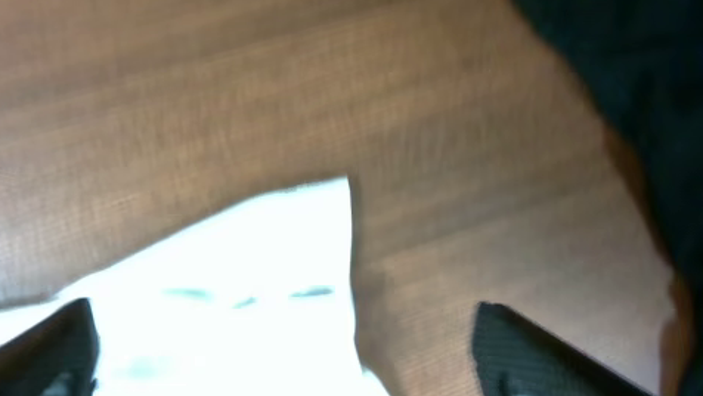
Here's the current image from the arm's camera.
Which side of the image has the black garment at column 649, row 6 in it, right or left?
right

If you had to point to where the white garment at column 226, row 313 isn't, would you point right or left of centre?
right

